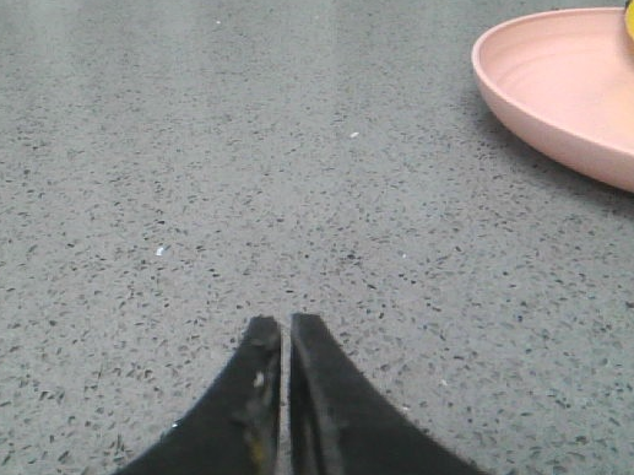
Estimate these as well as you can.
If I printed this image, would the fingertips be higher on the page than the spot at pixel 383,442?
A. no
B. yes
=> B.
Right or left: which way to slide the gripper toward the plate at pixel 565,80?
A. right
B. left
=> A.
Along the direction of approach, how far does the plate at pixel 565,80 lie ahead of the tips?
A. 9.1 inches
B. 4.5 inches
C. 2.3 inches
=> A.
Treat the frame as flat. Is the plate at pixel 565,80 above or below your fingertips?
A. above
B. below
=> A.
